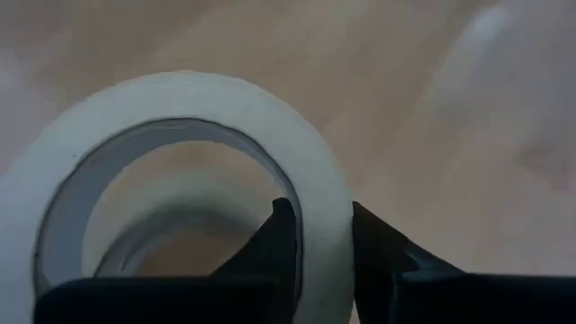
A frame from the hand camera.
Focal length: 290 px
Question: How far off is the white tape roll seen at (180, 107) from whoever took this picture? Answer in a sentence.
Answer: Measured from the camera, the white tape roll seen at (180, 107) is 0.087 m away.

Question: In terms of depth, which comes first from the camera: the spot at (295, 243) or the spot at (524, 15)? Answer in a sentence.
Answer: From the camera's viewpoint, the closer of the spot at (295, 243) and the spot at (524, 15) is the spot at (295, 243).

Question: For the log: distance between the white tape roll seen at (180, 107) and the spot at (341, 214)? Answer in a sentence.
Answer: The straight-line distance between the white tape roll seen at (180, 107) and the spot at (341, 214) is 0.058 m.

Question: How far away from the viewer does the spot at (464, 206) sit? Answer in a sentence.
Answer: In camera coordinates, the spot at (464, 206) has a depth of 0.197 m.

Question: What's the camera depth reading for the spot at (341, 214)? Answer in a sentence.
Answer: Looking through the camera, the spot at (341, 214) is about 0.088 m away.

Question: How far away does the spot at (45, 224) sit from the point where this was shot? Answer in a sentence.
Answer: From the lens, the spot at (45, 224) is about 0.082 m away.

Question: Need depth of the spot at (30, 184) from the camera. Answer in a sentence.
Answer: The estimated depth of the spot at (30, 184) from the camera is 0.081 m.

